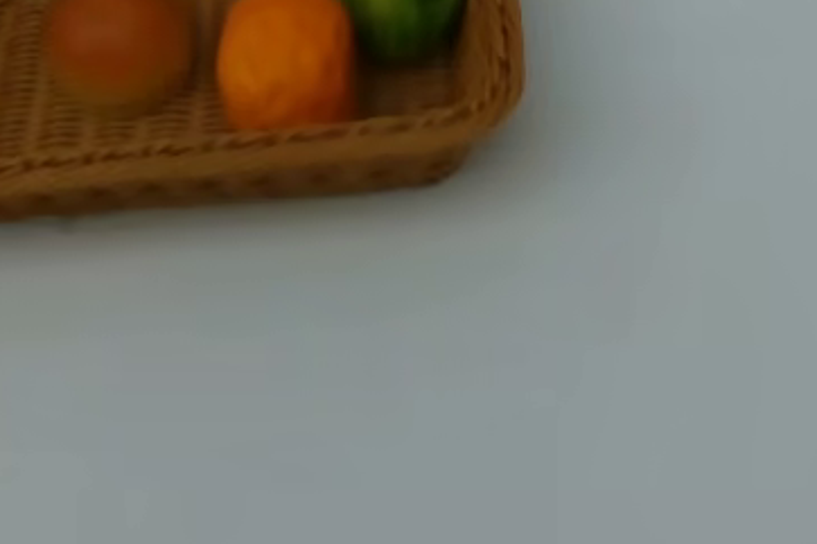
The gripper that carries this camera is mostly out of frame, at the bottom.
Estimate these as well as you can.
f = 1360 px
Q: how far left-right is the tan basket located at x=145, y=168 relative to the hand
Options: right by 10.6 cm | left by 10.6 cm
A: left by 10.6 cm
